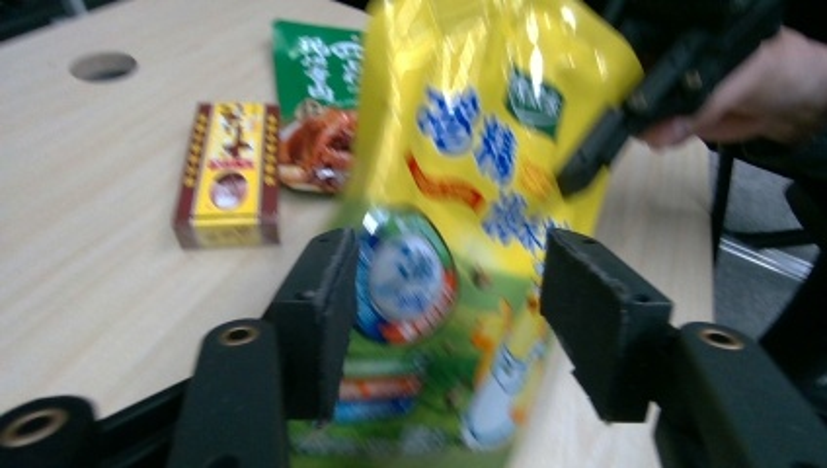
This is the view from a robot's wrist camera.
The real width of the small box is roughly 2 inches.
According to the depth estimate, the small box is 10 inches from the camera.
